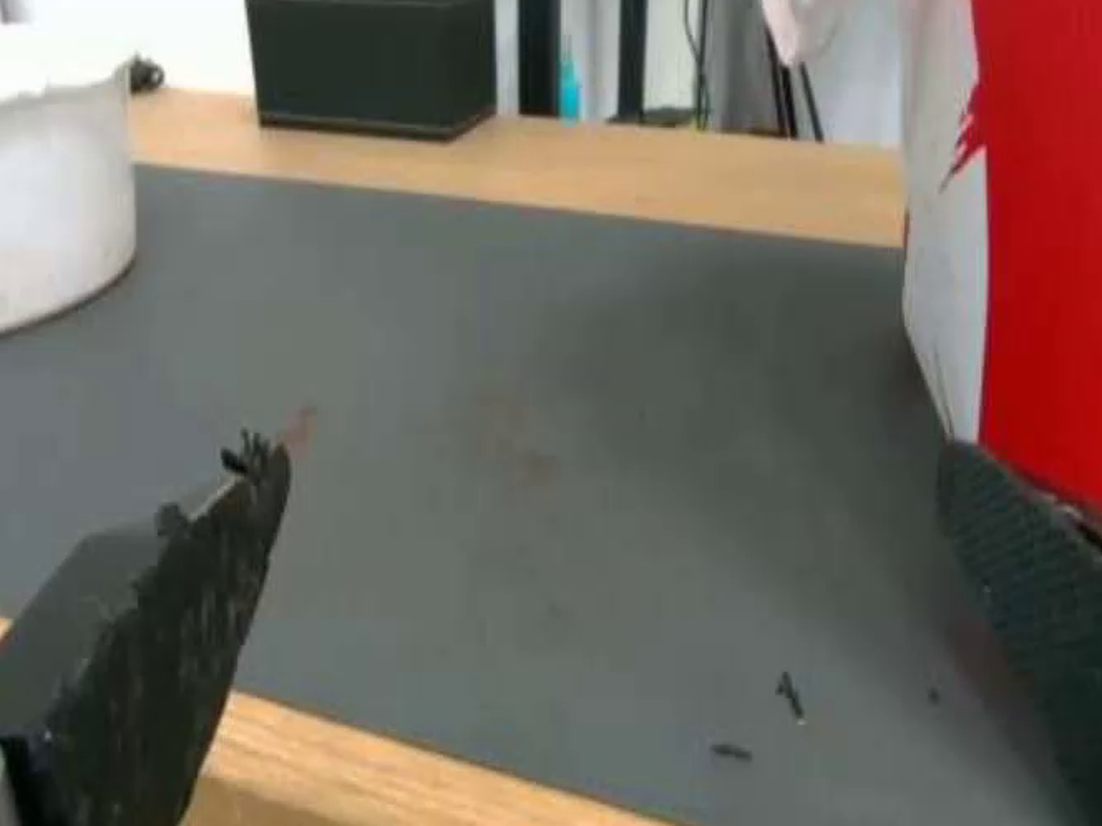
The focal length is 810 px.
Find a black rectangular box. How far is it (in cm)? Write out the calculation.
Position in the image: (354, 52)
Opposite edges: (253, 54), (495, 60)
Size in pixels = sqrt((495 - 253)^2 + (60 - 54)^2) = 242 px
Real size: about 22.5 cm
Depth = focal length * real size / size in pixels = 810 * 22.5 / 242 = 75.3 cm
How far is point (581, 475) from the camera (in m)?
0.326
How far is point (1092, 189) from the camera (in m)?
0.175
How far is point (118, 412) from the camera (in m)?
0.365
